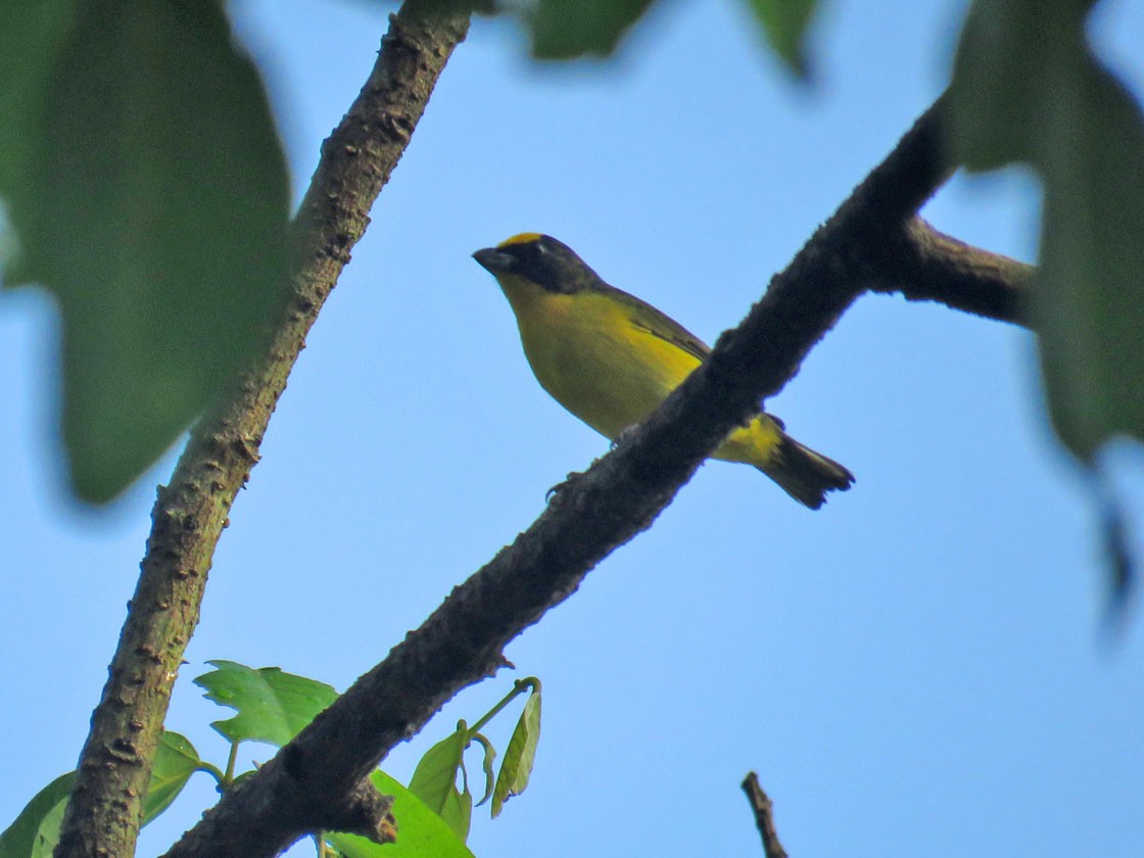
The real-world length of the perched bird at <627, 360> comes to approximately 10.0 cm.
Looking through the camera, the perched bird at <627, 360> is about 42.5 cm away.
